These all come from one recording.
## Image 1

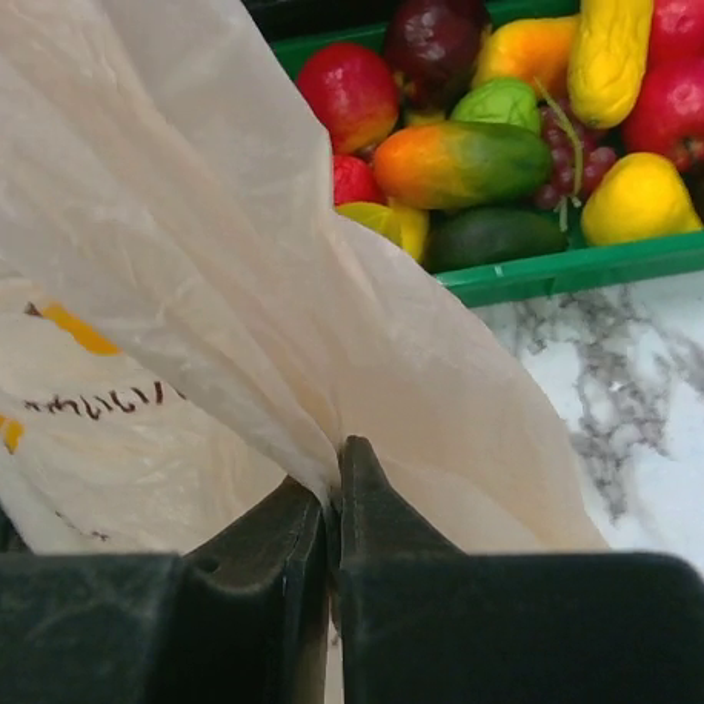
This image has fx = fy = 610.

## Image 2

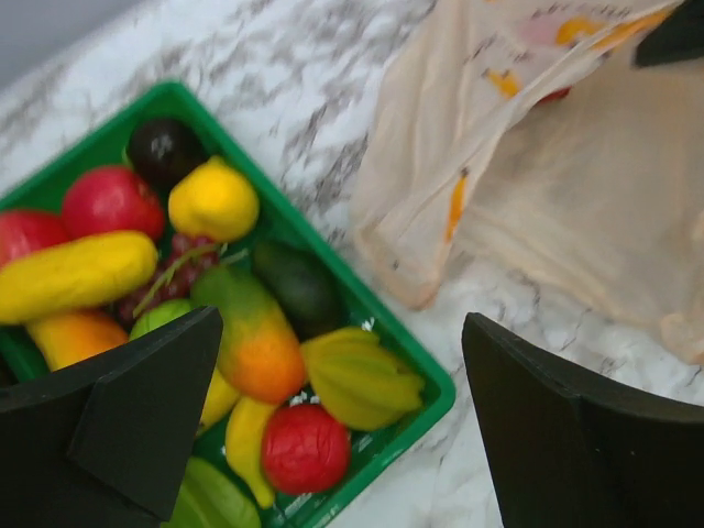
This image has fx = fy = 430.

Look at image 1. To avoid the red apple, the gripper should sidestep left.
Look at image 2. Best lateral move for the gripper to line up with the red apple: left.
